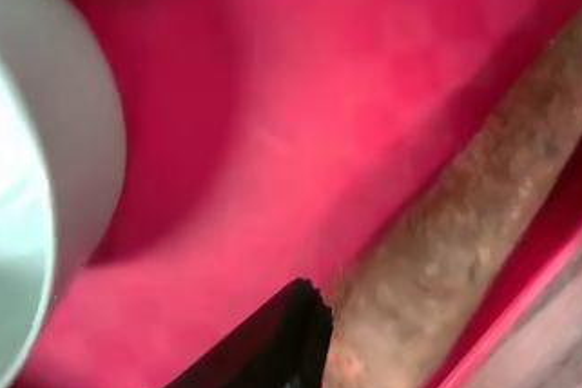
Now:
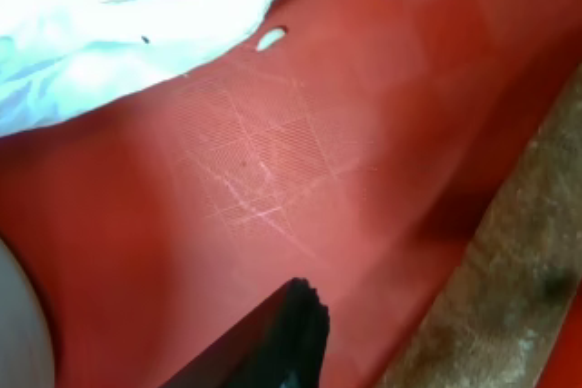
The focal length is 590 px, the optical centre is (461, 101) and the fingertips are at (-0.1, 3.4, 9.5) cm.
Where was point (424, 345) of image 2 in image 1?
[443, 185]
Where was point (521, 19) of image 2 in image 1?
out of view
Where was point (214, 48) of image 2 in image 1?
out of view
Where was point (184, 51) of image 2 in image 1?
out of view
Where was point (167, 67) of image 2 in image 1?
out of view
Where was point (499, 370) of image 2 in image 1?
[500, 207]
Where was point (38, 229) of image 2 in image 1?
[135, 58]
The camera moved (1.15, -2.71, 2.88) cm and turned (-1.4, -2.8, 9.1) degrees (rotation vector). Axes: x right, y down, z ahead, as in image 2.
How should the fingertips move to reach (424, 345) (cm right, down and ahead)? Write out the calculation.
Match in image 1: (443, 185)
Lens distortion: small
With the camera's turn undone = (443, 185) rotated by (1.4, 2.8, -9.1) degrees = (484, 170)
Shift in y = 170 - 345 = -175 px
Pixels from centre = 170 - 101 = 69 px
Depth = (focal length * move down - pixels from centre * move ahead) / shift = (590 * (-2.71) - 69 * 2.88) / (-175) = (-1598.9 - 198.72) / (-175) = -1797.62 / (-175) = 10.3 cm
Right of the camera = (x - centre x) * depth / focal length = (424 - 461) * 10.3 / 590 = -0.6 cm
Down from the camera = (y - centre y) * depth / focal length = (345 - 101) * 10.3 / 590 = 4.3 cm
From the fingertips = (right, down, depth) - fingertips = (-0.6, 4.3, 10.3) - (-0.1, 3.4, 9.5) = (-0.5, 0.9, 0.8) cm
Would the fingertips close on that exact spot? maybe
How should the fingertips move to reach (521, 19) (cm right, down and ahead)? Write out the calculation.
Match in image 1: out of view, so can't triangulate
Depth by eye ~ 10.5 cm
Right of the camera = (x - centre x) * depth / focal length = (521 - 461) * 10.5 / 590 = 1.1 cm
Down from the camera = (y - centre y) * depth / focal length = (19 - 101) * 10.5 / 590 = -1.5 cm
From the fingertips = (right, down, depth) - fingertips = (1.1, -1.5, 10.5) - (-0.1, 3.4, 9.5) = (1.2, -4.9, 1.0) cm
Would the fingertips close on that exact spot? no
